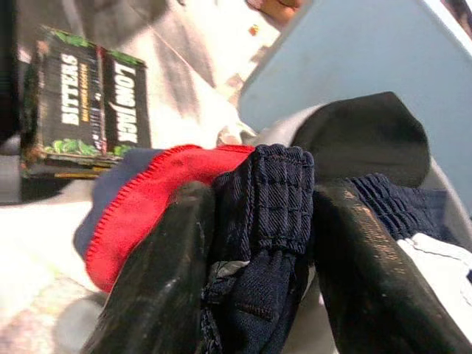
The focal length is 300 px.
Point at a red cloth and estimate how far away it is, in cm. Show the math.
Position in the image: (131, 215)
Endpoints: (86, 267), (207, 150)
Apparent span = sqrt((207 - 86)**2 + (267 - 150)**2) = 168 px
Actual span ~ 6.5 cm
Depth = focal length * actual span / apparent span = 300 * 6.5 / 168 = 11.6 cm
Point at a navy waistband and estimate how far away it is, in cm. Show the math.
Position in the image: (264, 198)
Endpoints: (262, 248), (264, 145)
Apparent span = sqrt((264 - 262)**2 + (248 - 145)**2) = 103 px
Actual span ~ 2.8 cm
Depth = focal length * actual span / apparent span = 300 * 2.8 / 103 = 8.2 cm
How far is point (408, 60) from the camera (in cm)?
24.0
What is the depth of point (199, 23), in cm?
94.4
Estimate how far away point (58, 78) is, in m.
0.516
